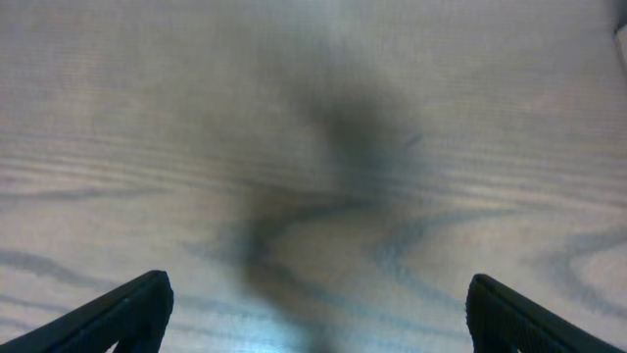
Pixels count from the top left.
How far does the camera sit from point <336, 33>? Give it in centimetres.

25.2

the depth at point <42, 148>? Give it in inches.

9.1

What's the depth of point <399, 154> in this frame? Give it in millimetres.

224

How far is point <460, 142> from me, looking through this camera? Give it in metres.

0.225

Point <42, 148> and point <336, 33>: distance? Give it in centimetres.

23.7

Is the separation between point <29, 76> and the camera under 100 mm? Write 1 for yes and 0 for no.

0

